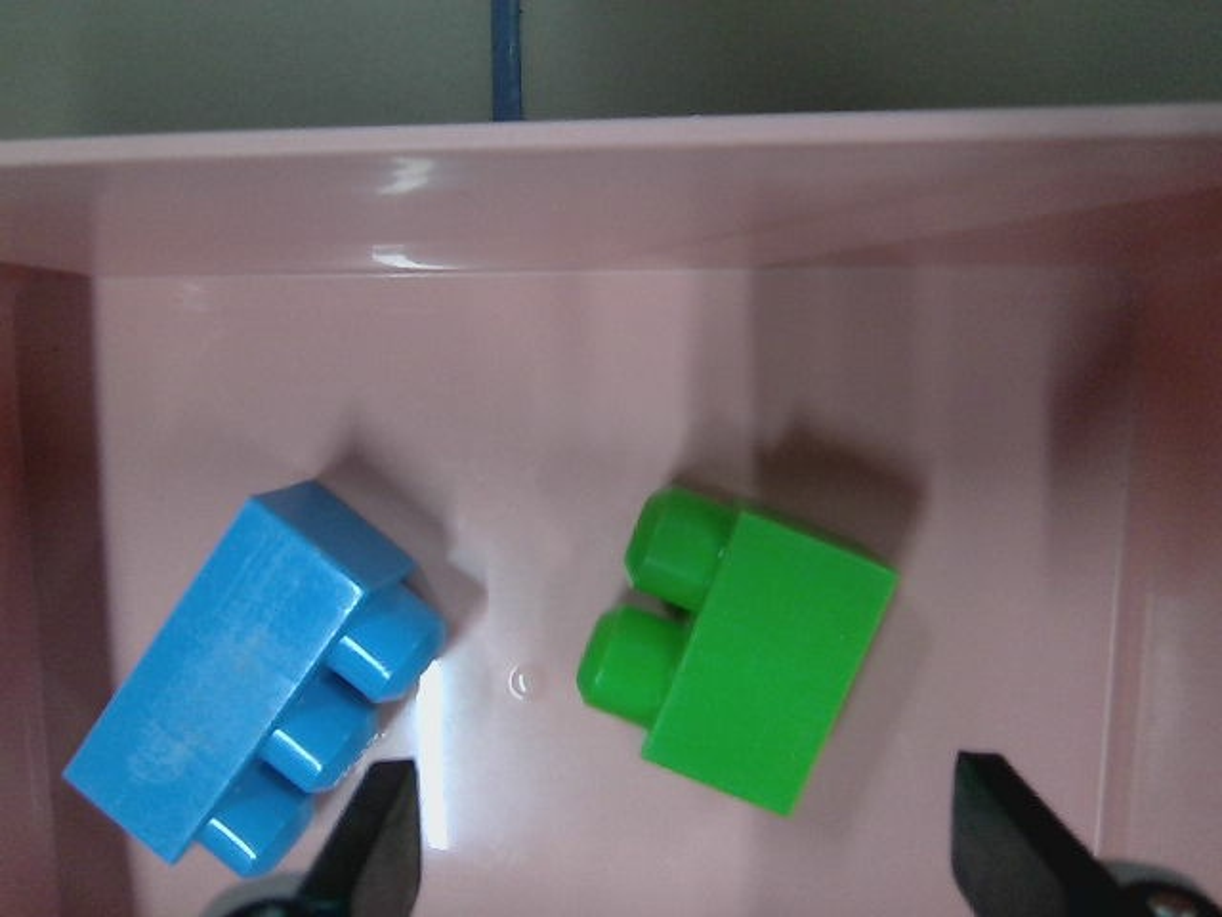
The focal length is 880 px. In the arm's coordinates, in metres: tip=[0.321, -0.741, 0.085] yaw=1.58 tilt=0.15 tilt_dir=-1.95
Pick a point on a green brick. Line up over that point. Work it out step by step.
Green brick: at (755, 650)
Going straight down, the gripper lands at: (694, 708)
Offset right in the image ≈ 0.014 m
Offset up in the image ≈ 0.014 m
Image right, in the arm's axes = (cos(yaw), sin(yaw)) = (cos(1.58), sin(1.58)) = (-0.009, 1.000)
Image up, in the arm's axes = (-sin(yaw), cos(yaw)) = (-1.000, -0.009)
Move = offset right × image right + offset up × image up = 0.014 × (-0.009, 1.000) + 0.014 × (-1.000, -0.009) = (-0.014, 0.014) m
New position = tip + move = (0.321, -0.741) + (-0.014, 0.014) = (0.307, -0.727) m
Distance to move = √((-0.014)² + 0.014²) = 0.01980 m
Lined up before the move (within 0.02 m)? 0.01980 < 0.02, so yes
